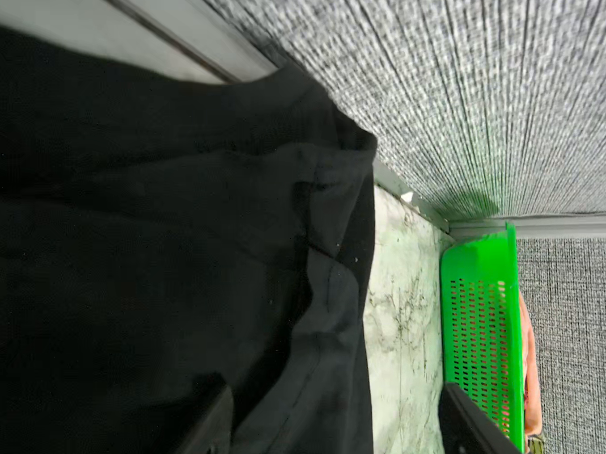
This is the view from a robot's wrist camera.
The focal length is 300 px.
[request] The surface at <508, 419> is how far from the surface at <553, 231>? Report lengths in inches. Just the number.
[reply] 13.8
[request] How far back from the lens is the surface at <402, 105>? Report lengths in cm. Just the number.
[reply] 19.0
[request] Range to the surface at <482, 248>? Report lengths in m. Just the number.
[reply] 0.376
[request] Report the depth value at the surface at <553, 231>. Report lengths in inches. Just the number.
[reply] 20.4
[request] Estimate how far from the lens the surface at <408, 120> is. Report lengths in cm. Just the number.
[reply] 20.7
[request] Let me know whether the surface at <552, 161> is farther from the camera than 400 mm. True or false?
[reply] false
